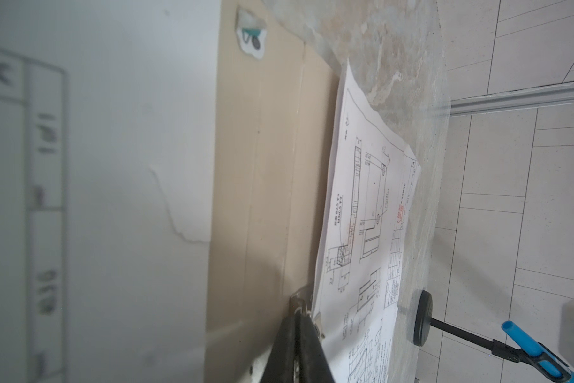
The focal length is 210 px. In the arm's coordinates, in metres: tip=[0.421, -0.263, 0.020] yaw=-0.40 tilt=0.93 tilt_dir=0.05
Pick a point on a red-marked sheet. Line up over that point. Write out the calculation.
Red-marked sheet: at (364, 216)
Spot straight below the gripper: (281, 319)
Gap right in the image ≈ 0.077 m
Gap up in the image ≈ 0.036 m
Image right, in the arm's axes = (cos(yaw), sin(yaw)) = (cos(-0.40), sin(-0.40)) = (0.921, -0.389)
Image up, in the arm's axes = (-sin(yaw), cos(yaw)) = (0.389, 0.921)
Move = gap right × image right + gap up × image up = 0.077 × (0.921, -0.389) + 0.036 × (0.389, 0.921) = (0.085, 0.003) m
Target = tip + move = (0.421, -0.263) + (0.085, 0.003) = (0.506, -0.260) m
Length of the move = √(0.085² + 0.003²) = 0.085 m
Already lined up (within 0.02 m)? 0.085 ≥ 0.02, so no
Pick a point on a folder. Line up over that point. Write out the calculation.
Folder: at (264, 166)
Spot straight below the gripper: (281, 319)
Gap right in the image ≈ -0.011 m
Gap up in the image ≈ 0.065 m
Image right, in the arm's axes = (cos(yaw), sin(yaw)) = (cos(-0.40), sin(-0.40)) = (0.921, -0.389)
Image up, in the arm's axes = (-sin(yaw), cos(yaw)) = (0.389, 0.921)
Move = gap right × image right + gap up × image up = -0.011 × (0.921, -0.389) + 0.065 × (0.389, 0.921) = (0.015, 0.064) m
Target = tip + move = (0.421, -0.263) + (0.015, 0.064) = (0.436, -0.199) m
Length of the move = √(0.015² + 0.064²) = 0.066 m
Already lined up (within 0.02 m)? 0.066 ≥ 0.02, so no
